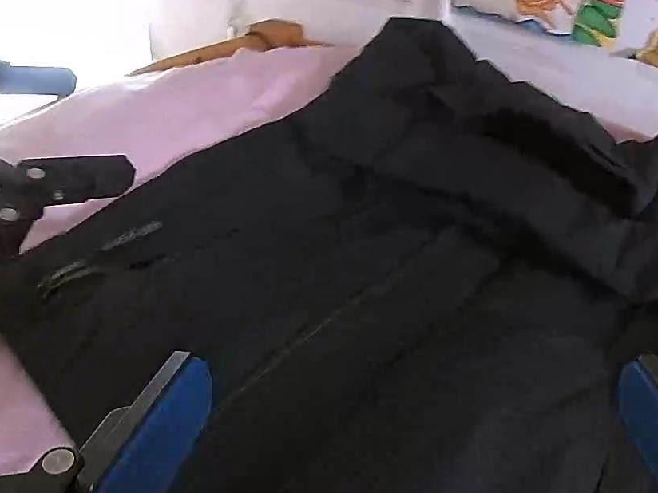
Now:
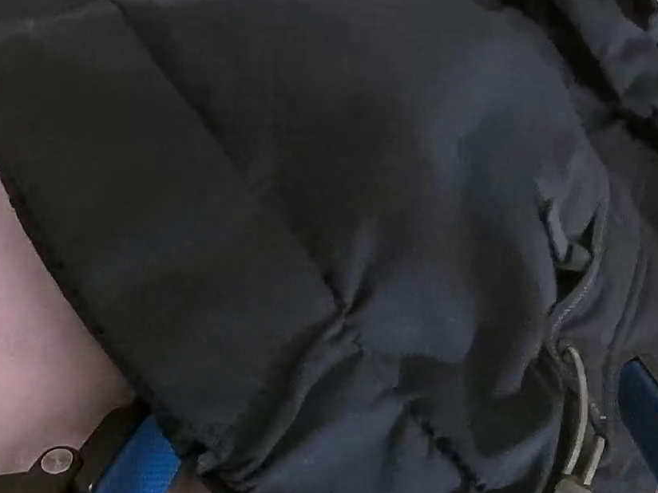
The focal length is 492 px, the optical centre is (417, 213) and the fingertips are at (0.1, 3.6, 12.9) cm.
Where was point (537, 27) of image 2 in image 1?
[541, 274]
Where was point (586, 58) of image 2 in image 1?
[590, 279]
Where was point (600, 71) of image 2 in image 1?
[605, 285]
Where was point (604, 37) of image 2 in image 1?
[597, 259]
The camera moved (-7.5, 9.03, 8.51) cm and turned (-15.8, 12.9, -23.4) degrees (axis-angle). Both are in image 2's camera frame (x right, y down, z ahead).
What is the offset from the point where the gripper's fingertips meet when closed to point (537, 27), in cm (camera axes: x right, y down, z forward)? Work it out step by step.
In image 1: (541, 274)
Lens distortion: too large to triangulate
Depth by eye ≈ 31.4 cm
Right of the camera ≈ 8.2 cm
Down from the camera ≈ -12.8 cm
From the fingertips = (right, down, depth) - fingertips = (8.2, -12.8, 31.4) - (0.1, 3.6, 12.9) = (8.1, -16.4, 18.5) cm
Between the fingers? no
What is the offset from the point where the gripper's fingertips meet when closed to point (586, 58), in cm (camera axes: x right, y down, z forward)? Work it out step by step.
In image 1: (590, 279)
Lens distortion: too large to triangulate
Depth by eye ≈ 31.5 cm
Right of the camera ≈ 11.7 cm
Down from the camera ≈ -10.8 cm
From the fingertips = (right, down, depth) - fingertips = (11.7, -10.8, 31.5) - (0.1, 3.6, 12.9) = (11.6, -14.4, 18.6) cm
Between the fingers? no
